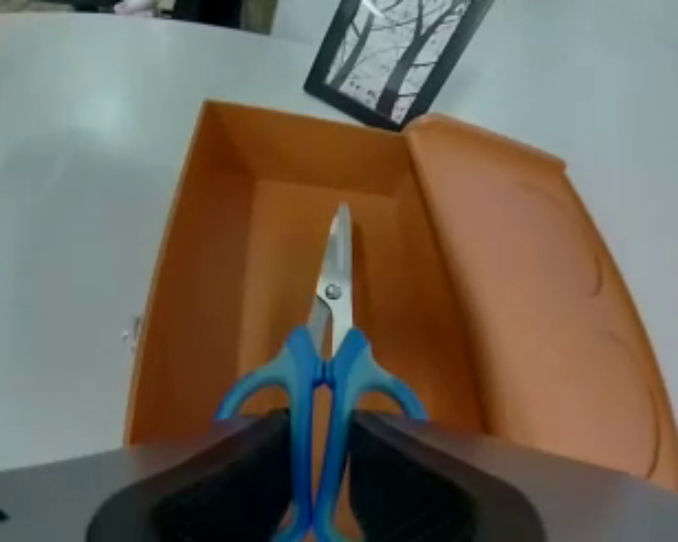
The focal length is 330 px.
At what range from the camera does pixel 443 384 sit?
0.636 feet

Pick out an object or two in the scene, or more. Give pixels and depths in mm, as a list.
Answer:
- open orange container (269, 272): 205 mm

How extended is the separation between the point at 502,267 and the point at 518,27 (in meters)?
0.299

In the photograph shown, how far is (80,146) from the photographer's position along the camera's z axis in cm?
20.7

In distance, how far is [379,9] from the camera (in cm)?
24.9

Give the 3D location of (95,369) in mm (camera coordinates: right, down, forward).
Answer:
(-131, 56, 153)

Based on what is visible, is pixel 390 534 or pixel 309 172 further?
pixel 309 172

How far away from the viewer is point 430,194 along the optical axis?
0.191 metres

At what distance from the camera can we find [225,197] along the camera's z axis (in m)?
0.210

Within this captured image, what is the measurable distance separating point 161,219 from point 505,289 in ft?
0.726

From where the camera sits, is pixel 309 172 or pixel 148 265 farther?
pixel 309 172

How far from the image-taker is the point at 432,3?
0.235m

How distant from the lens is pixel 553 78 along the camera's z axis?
0.866 ft

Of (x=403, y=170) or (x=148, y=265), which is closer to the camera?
(x=148, y=265)

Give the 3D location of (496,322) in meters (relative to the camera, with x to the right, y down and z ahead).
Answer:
(0.080, 0.027, 0.162)

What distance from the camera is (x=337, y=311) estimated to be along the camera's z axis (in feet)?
0.435

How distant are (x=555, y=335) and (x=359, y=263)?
130mm

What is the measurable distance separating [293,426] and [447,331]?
0.380ft
